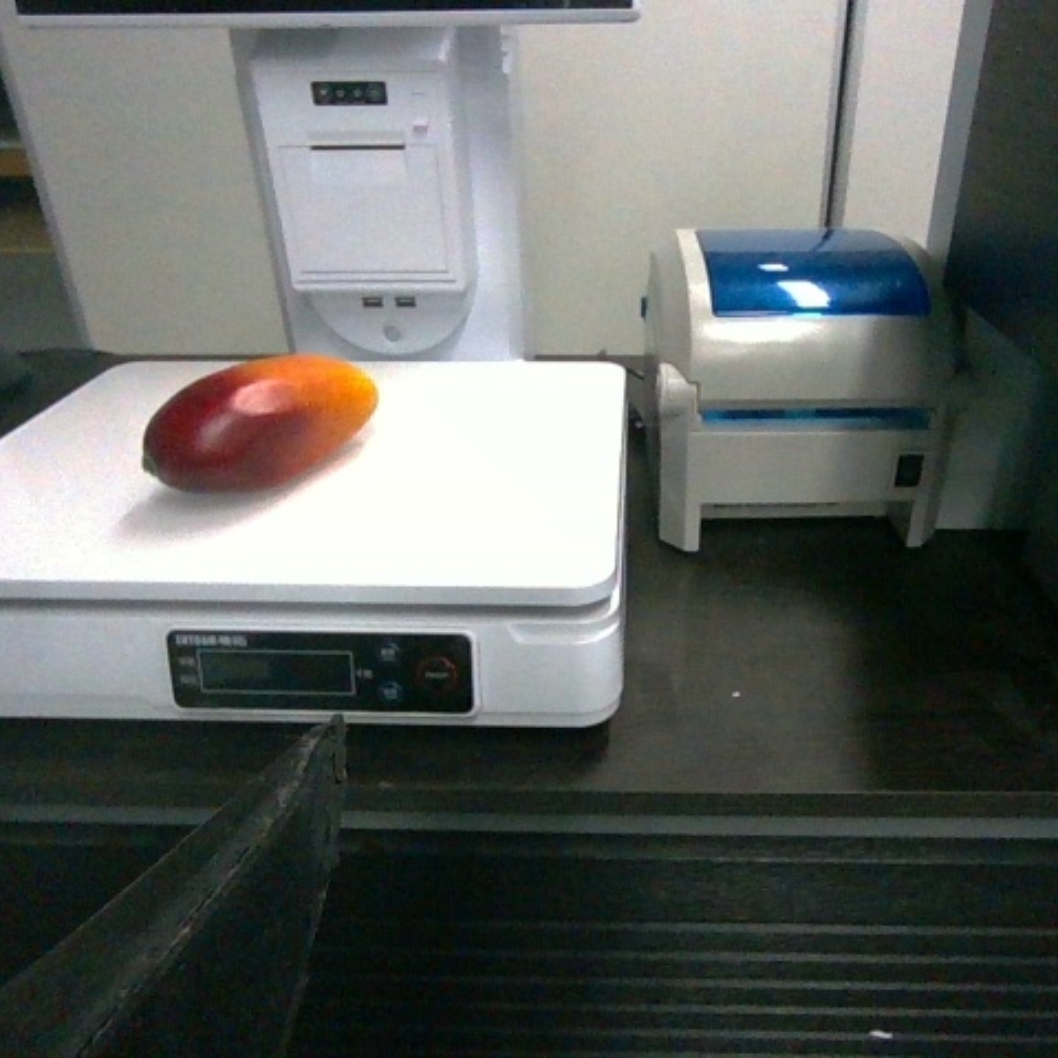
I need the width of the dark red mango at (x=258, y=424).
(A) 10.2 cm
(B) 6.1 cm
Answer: (B) 6.1 cm
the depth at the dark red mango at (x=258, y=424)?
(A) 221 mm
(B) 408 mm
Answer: (B) 408 mm
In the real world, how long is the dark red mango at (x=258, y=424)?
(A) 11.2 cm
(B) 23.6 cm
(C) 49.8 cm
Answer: (A) 11.2 cm
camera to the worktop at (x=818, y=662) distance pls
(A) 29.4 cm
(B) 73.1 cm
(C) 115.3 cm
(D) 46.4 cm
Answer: (D) 46.4 cm
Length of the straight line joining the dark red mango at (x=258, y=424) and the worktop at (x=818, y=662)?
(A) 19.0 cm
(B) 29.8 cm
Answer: (B) 29.8 cm
